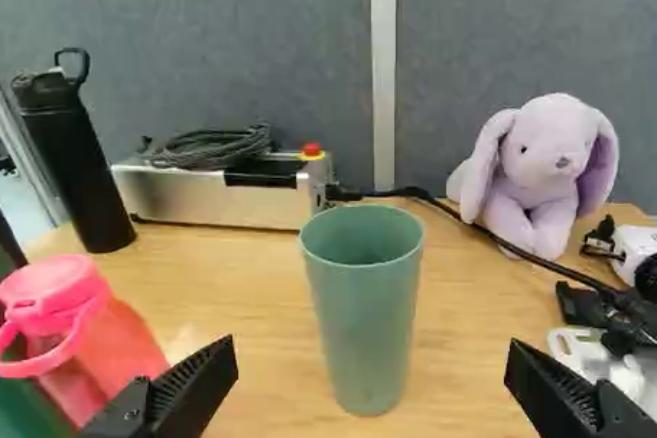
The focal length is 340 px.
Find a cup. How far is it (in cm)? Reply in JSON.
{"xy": [361, 249], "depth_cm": 28.2}
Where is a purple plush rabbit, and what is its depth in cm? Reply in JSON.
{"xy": [540, 166], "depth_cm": 41.4}
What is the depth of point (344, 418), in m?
0.290
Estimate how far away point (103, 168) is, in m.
0.474
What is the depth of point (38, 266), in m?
0.193
